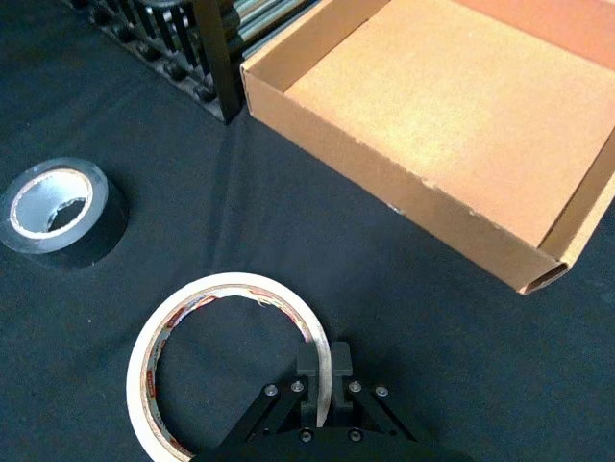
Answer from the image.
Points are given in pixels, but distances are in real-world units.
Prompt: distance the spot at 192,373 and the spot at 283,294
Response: 57 mm

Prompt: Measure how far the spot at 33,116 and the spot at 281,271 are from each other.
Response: 208 mm

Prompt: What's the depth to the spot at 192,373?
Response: 177 mm

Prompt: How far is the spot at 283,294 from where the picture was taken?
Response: 185 mm

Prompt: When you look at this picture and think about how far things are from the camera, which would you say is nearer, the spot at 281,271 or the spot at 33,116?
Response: The spot at 281,271

